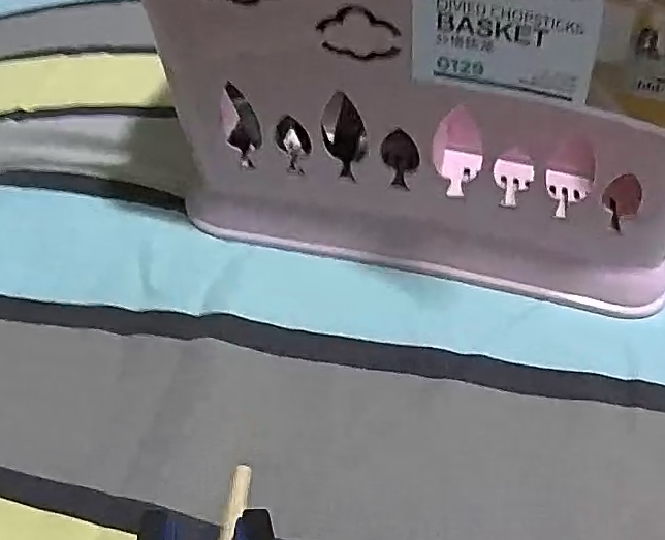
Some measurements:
Operator: How far from the camera would you say the pink divided chopstick basket at (x=410, y=91) is? Report lengths in cm.
Robot: 13.9
Operator: How far from the camera would you say the surface at (x=161, y=352) is? Report lengths in cm.
Robot: 15.2
Operator: How far from the camera would you say the surface at (x=431, y=124) is? Report lengths in cm.
Robot: 14.3
Operator: How far from the camera would you say the surface at (x=41, y=66) is? Report lengths in cm.
Robot: 26.9
Operator: How far from the camera would you say the surface at (x=197, y=324) is? Report lengths in cm.
Robot: 15.8
